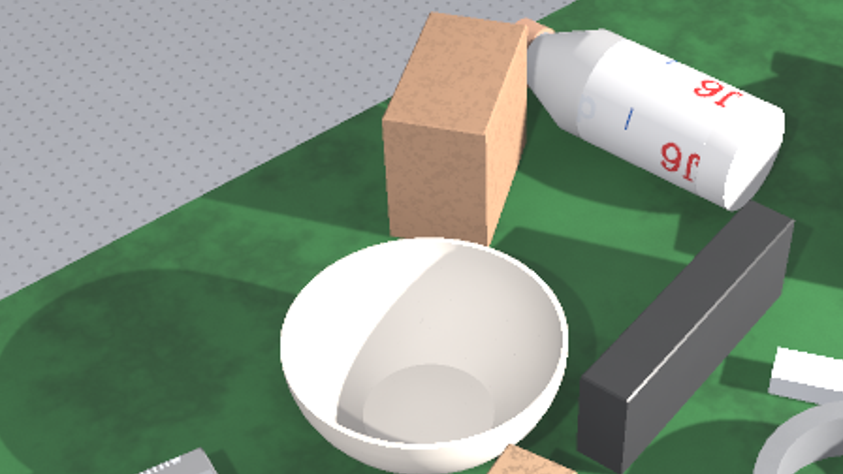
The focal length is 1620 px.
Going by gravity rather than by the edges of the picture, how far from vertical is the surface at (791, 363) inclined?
Around 90°
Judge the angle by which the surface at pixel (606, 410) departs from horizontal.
Around 90°
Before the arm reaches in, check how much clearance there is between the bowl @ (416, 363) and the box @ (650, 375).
Around 0.7 centimeters
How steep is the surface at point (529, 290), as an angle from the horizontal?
Around 79°
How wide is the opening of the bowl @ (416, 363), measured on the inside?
Around 10.7 centimeters
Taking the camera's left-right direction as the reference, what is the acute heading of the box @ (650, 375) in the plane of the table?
Around 51°
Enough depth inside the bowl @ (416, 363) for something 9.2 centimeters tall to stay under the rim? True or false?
False
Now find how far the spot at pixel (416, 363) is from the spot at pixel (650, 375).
Around 11.1 centimeters
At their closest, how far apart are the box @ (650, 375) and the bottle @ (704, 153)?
Around 2.9 centimeters
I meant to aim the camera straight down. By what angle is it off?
Around 47°
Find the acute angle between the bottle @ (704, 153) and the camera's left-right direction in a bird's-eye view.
Around 40°
